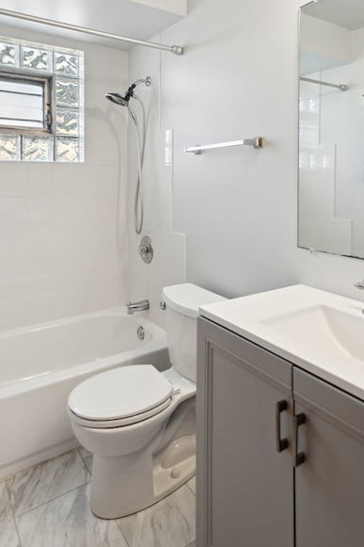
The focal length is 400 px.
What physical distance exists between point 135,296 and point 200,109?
1.41 m

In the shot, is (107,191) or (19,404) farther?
(107,191)

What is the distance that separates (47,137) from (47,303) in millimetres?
1076

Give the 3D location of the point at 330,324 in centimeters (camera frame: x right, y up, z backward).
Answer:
(47, -15, -130)

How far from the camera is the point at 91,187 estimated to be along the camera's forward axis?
9.03 ft

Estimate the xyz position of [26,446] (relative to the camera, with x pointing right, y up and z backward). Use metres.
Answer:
(-0.71, -0.78, -2.00)

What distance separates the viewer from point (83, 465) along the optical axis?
2065mm

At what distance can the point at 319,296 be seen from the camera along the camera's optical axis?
141 centimetres

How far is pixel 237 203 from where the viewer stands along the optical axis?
1.85 meters

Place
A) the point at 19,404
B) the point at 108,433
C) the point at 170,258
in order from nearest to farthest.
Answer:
the point at 108,433
the point at 19,404
the point at 170,258

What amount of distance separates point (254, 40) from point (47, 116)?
4.87 feet

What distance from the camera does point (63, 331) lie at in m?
2.71

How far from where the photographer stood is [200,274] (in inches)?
85.0

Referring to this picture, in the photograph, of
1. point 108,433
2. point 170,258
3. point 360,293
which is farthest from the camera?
point 170,258

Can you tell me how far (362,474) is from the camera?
809mm

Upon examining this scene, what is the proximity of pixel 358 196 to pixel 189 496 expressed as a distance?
1.45 m

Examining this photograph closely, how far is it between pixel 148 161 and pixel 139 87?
0.51 meters

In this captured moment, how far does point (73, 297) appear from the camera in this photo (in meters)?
2.81

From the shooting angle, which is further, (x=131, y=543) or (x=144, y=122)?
(x=144, y=122)

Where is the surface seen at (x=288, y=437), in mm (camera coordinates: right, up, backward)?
(247, -370, -975)

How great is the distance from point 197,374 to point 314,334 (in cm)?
38

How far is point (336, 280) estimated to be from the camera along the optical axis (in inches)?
56.8
